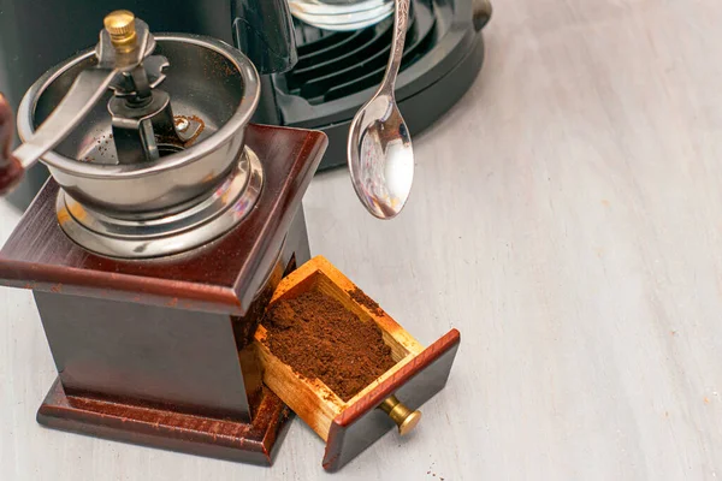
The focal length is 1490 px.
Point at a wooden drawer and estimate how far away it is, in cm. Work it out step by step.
Pixel: (378, 393)
Edge pixels: (274, 295), (414, 425)
Size in the image = √((414 − 274)² + (425 − 295)²) = 191 px
True size ≈ 8.0 cm
Depth = focal length × true size ÷ size in the image = 1490 × 8.0 ÷ 191 = 62.4 cm
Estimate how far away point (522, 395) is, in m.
0.666
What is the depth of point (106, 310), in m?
0.607
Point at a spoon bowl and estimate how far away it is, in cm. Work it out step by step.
Pixel: (382, 158)
Edge pixels: (378, 95), (385, 218)
Size in the image = √((385 − 378)² + (218 − 95)²) = 123 px
True size ≈ 5.6 cm
Depth = focal length × true size ÷ size in the image = 1490 × 5.6 ÷ 123 = 67.8 cm
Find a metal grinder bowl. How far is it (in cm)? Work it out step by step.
Pixel: (177, 168)
Edge pixels: (49, 168), (259, 94)
Size in the image = √((259 − 49)² + (168 − 94)²) = 223 px
True size ≈ 8.7 cm
Depth = focal length × true size ÷ size in the image = 1490 × 8.7 ÷ 223 = 58.1 cm
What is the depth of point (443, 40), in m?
0.771
